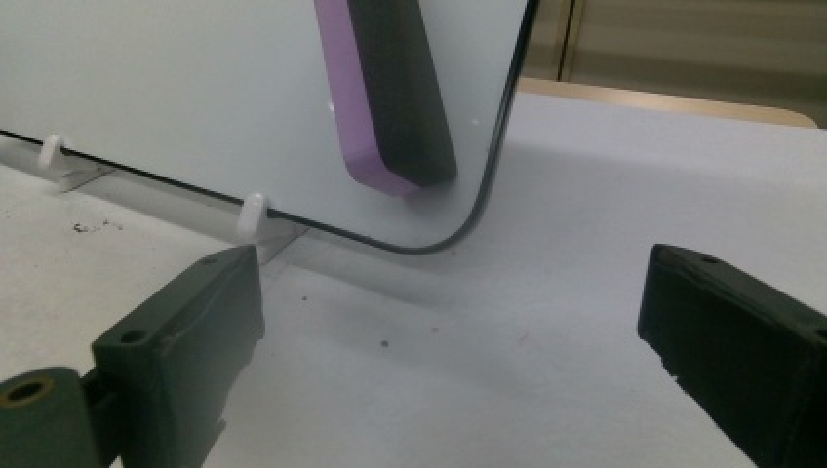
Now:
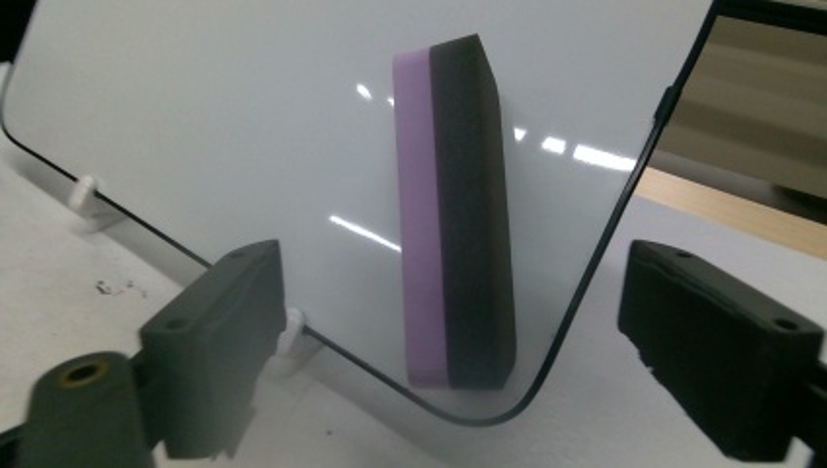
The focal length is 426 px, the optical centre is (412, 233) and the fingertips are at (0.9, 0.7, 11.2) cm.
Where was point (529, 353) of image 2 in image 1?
[468, 163]
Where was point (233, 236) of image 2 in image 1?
[195, 156]
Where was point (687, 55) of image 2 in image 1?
out of view
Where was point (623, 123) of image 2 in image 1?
out of view
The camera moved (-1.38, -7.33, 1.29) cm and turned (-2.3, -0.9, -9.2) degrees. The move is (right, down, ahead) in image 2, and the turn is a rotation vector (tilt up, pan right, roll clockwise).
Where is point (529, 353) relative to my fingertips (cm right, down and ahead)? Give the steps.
In image 1: (468, 163)
Lens distortion: small
Corrected for the turn = (468, 163) rotated by (2.3, 0.9, 9.2) degrees = (487, 156)
Disparity in y = 156 - 353 = -197 px
Pixels from centre = 156 - 233 = -77 px
Depth = (focal length * move down - pixels from centre * move ahead) / disparity = (426 * (-7.33) - (-77) * 1.29) / (-197) = (-3122.58 - (-99.33)) / (-197) = -3023.25 / (-197) = 15.3 cm
Right of the camera = (x - centre x) * depth / focal length = (529 - 412) * 15.3 / 426 = 4.2 cm
Down from the camera = (y - centre y) * depth / focal length = (353 - 233) * 15.3 / 426 = 4.3 cm
From the fingertips = (right, down, depth) - fingertips = (4.2, 4.3, 15.3) - (0.9, 0.7, 11.2) = (3.3, 3.6, 4.1) cm
Would closing now pinch that exact spot? no
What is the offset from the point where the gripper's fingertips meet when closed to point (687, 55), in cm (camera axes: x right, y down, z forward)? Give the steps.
In image 1: out of view, so can't triangulate
Depth by eye ≈ 15.0 cm
Right of the camera = (x - centre x) * depth / focal length = (687 - 412) * 15.0 / 426 = 9.7 cm
Down from the camera = (y - centre y) * depth / focal length = (55 - 233) * 15.0 / 426 = -6.3 cm
From the fingertips = (right, down, depth) - fingertips = (9.7, -6.3, 15.0) - (0.9, 0.7, 11.2) = (8.8, -7.0, 3.8) cm
Would closing now pinch that exact spot? no
